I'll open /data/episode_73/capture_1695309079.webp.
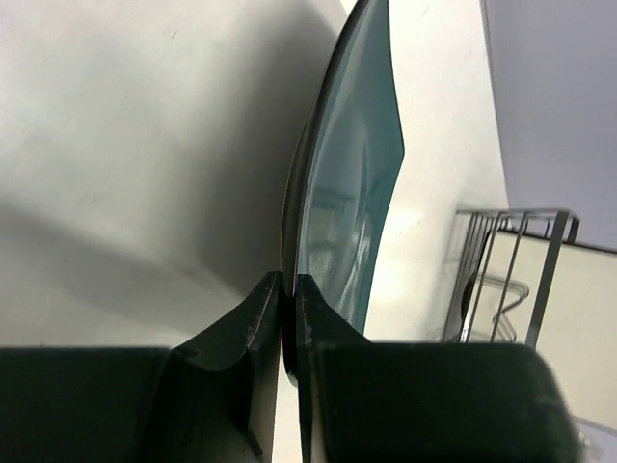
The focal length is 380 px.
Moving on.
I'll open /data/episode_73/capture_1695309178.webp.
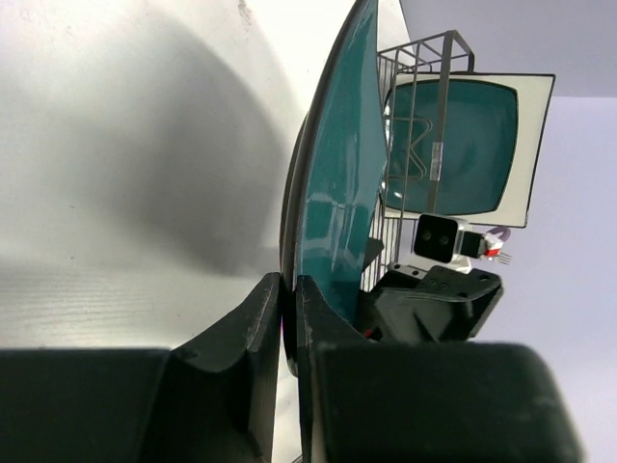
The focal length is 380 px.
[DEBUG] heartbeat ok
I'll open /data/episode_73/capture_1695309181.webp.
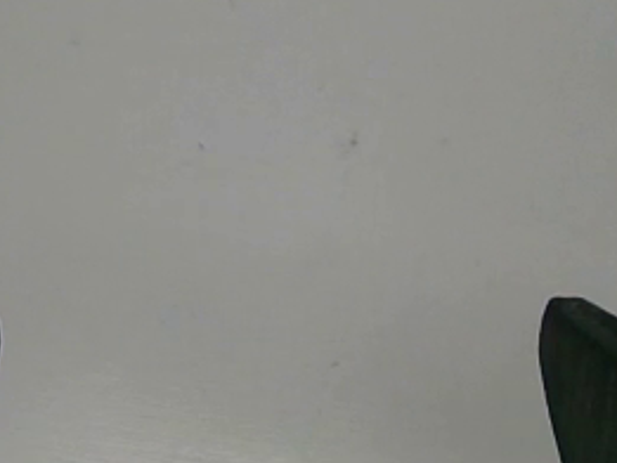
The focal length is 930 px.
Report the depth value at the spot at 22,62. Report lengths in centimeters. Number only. 58.2
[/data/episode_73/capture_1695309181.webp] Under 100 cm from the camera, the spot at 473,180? Yes
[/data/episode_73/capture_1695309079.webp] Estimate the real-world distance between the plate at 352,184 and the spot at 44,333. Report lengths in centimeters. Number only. 14.0
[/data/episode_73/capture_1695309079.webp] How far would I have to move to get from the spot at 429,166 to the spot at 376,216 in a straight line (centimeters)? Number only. 17.6
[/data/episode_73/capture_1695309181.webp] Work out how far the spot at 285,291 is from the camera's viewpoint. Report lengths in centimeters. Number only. 54.1
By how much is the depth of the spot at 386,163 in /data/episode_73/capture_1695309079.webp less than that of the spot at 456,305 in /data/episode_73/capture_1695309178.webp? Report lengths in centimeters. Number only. 4.4
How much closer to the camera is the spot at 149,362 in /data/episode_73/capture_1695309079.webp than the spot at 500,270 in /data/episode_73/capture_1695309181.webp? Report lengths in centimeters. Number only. 52.2
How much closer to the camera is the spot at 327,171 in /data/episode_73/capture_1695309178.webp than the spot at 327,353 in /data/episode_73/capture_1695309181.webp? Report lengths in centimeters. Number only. 37.2
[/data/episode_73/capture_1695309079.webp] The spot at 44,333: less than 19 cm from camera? Yes
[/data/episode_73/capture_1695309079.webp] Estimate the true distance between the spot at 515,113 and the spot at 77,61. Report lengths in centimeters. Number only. 57.2
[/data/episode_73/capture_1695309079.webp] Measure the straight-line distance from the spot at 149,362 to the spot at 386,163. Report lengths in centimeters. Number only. 19.8
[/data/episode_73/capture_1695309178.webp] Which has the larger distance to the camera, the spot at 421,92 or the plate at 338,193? spot at 421,92
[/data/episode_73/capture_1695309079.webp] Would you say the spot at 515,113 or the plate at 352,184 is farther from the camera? spot at 515,113
